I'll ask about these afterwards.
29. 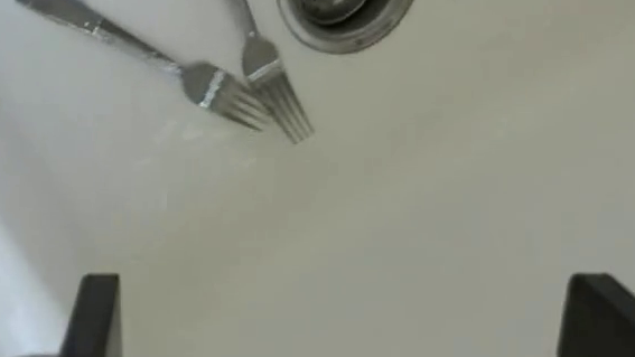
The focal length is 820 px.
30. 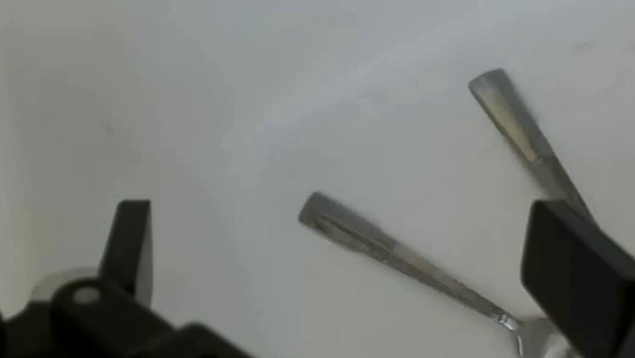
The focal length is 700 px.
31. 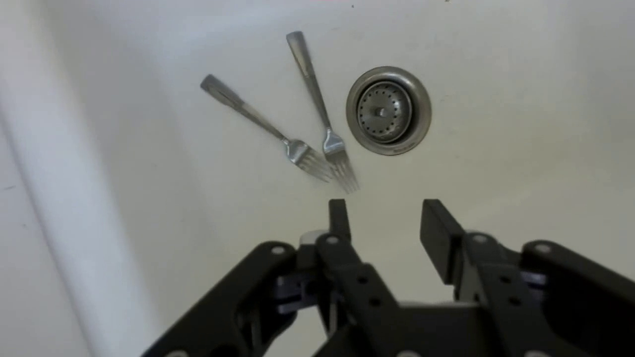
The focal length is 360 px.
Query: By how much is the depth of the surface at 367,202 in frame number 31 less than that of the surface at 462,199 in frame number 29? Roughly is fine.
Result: 0.23 m.
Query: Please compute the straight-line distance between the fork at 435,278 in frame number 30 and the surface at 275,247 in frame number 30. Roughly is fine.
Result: About 0.08 m.
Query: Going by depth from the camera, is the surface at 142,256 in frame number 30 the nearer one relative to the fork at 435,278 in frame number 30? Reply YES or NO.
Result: YES.
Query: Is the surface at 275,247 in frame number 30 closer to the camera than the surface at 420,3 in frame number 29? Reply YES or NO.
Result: YES.
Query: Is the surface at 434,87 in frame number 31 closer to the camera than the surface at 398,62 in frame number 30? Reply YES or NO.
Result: NO.
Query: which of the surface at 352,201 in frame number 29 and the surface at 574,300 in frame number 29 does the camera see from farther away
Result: The surface at 352,201 in frame number 29.
